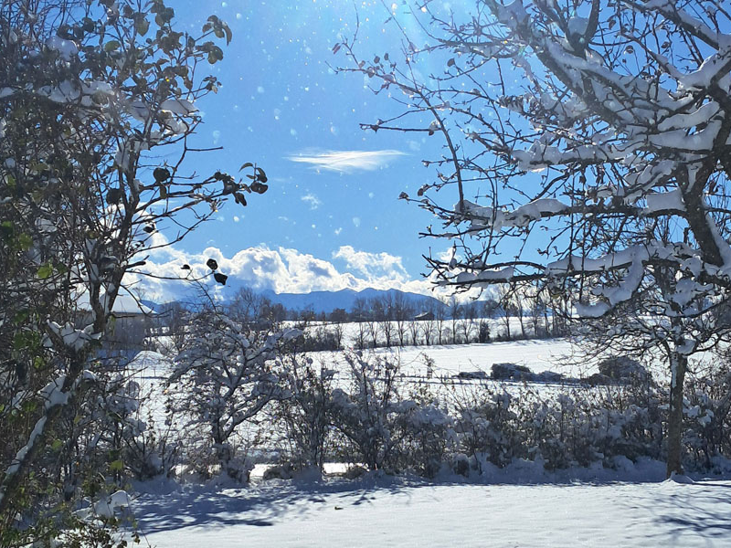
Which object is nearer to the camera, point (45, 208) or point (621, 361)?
point (45, 208)

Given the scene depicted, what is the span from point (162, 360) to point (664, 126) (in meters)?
8.51

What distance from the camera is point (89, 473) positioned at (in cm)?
374

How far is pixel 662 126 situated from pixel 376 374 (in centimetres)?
911

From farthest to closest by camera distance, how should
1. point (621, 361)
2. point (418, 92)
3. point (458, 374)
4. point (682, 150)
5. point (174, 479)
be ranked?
point (458, 374)
point (621, 361)
point (174, 479)
point (418, 92)
point (682, 150)

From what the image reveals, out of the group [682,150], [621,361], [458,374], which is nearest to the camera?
[682,150]

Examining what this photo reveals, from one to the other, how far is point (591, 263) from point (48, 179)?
11.0ft

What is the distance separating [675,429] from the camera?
35.6ft

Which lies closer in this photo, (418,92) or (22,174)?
(22,174)

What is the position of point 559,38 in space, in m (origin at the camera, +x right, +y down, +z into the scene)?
(1.47, -1.77, 4.74)

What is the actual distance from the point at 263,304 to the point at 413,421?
12.3 feet

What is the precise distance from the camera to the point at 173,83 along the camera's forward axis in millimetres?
3455

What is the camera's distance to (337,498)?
10.1 metres

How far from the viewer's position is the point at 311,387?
484 inches

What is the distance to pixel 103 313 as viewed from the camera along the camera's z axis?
10.8ft

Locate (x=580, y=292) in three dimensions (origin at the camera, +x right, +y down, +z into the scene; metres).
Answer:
(1.55, 0.14, 4.51)

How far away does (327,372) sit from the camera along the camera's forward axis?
12.3m

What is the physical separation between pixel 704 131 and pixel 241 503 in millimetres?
8089

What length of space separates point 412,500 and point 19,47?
320 inches

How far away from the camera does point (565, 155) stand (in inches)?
176

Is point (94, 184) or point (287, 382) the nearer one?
point (94, 184)

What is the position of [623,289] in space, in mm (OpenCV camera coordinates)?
(1692, 99, 4095)

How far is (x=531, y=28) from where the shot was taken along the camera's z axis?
4.51 m
